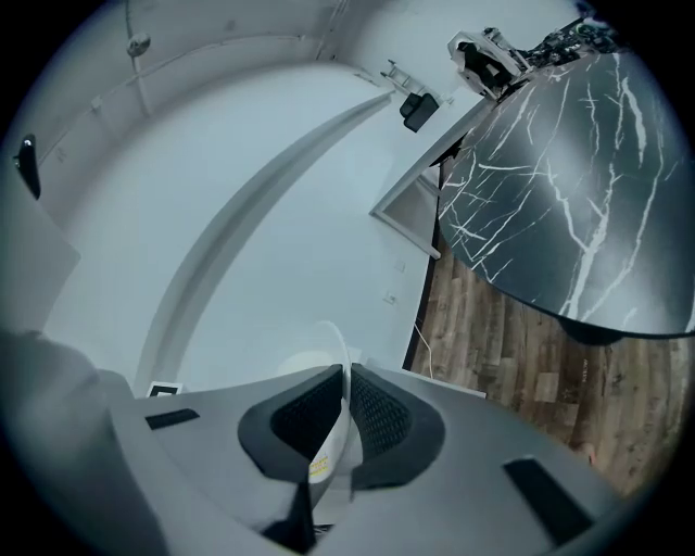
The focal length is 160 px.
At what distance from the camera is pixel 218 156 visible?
685 mm

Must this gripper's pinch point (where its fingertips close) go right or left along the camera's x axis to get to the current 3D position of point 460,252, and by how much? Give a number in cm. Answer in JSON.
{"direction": "right", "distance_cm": 21.9}

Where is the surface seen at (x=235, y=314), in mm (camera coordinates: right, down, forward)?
(-570, 171, 717)

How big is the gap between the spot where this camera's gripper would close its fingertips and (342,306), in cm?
84.4

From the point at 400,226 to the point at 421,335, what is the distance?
82.2 centimetres

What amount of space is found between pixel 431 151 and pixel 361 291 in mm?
871

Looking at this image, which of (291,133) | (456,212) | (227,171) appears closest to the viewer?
(456,212)

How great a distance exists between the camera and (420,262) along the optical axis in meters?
1.28

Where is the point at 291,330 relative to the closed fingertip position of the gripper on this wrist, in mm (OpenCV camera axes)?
(-293, 211, 703)

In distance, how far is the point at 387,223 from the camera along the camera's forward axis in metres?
1.22

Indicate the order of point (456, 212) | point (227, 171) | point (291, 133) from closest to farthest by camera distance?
point (456, 212) < point (227, 171) < point (291, 133)

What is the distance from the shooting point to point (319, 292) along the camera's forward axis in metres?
0.91

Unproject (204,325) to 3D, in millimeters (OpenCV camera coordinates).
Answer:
(-715, 223, 642)

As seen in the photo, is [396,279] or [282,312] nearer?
[282,312]

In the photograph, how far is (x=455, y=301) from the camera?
0.97 metres

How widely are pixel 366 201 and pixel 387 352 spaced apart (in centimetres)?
110.1

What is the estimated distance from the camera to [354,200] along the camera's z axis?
1.16 m

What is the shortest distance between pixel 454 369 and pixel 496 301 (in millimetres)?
437

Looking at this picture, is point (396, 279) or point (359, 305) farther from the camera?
point (396, 279)

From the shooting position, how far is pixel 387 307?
3.470ft

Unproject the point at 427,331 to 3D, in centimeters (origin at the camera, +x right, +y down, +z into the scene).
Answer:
(54.1, 35.7, 104.6)

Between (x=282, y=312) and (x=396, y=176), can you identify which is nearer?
(x=282, y=312)

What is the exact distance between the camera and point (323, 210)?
1033 millimetres

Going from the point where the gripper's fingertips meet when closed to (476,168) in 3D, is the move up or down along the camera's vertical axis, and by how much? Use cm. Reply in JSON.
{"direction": "up", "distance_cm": 34.3}

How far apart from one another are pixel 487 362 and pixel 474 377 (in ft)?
0.32

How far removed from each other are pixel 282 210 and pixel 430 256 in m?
1.21

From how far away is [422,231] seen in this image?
1375mm
